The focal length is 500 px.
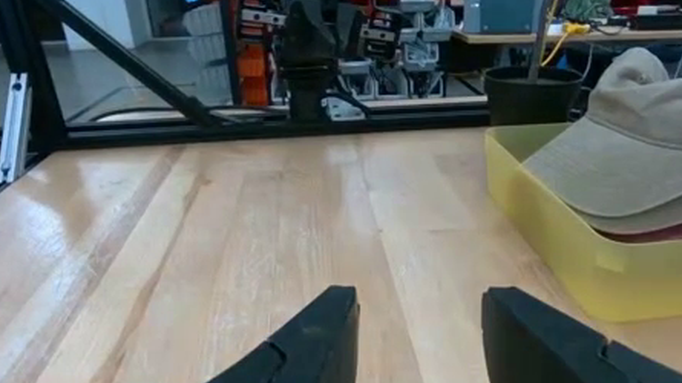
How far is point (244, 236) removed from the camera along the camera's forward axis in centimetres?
47.1

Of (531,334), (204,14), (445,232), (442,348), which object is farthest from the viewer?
(204,14)

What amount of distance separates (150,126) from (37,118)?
0.14 m

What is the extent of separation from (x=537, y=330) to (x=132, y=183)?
596 mm

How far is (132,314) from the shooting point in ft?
1.21

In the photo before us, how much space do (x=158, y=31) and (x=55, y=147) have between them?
15.994ft

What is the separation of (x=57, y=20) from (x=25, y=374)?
0.50m

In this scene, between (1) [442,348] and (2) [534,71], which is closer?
(1) [442,348]

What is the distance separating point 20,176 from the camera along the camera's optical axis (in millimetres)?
641

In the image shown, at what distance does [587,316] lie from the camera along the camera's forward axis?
1.101 feet

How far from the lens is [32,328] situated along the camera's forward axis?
14.20 inches

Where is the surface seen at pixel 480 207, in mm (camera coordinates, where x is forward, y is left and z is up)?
(501, -144, -17)

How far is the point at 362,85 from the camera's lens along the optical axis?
2.50 m

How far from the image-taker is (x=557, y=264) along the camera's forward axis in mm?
366

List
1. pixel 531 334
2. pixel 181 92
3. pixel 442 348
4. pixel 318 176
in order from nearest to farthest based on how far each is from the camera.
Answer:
pixel 531 334
pixel 442 348
pixel 318 176
pixel 181 92

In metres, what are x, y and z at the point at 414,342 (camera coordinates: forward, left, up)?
(0.325, -0.049, -0.101)

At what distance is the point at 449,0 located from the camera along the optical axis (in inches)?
95.22

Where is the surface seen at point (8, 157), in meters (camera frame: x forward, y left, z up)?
(0.638, 0.408, 0.042)

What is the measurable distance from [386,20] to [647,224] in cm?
35.1

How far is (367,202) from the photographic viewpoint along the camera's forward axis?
52.6cm

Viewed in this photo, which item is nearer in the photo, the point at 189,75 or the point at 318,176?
the point at 318,176

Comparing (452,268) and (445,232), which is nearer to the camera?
(452,268)

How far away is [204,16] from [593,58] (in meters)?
2.39
